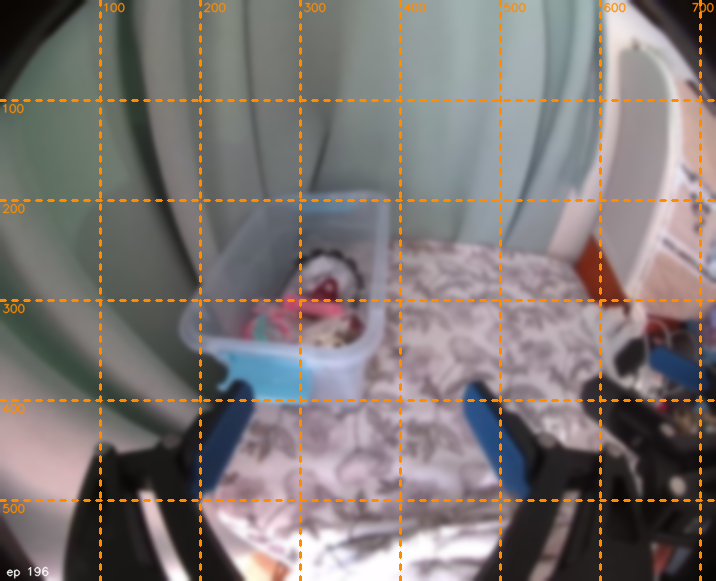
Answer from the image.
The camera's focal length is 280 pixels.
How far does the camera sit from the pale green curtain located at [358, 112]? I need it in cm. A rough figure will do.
33
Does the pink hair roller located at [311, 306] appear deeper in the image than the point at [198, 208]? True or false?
true
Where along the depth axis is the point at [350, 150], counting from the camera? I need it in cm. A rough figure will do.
40
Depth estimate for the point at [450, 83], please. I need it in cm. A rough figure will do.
30
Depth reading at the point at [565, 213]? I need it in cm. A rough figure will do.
45
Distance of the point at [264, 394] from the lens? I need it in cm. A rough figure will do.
22
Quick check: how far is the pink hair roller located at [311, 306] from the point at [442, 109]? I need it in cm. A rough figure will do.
37
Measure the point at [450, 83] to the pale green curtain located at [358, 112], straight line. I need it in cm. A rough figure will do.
16
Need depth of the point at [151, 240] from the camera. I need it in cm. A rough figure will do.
29
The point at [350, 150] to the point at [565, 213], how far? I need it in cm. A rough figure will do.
48
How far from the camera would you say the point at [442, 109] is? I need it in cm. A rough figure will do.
33
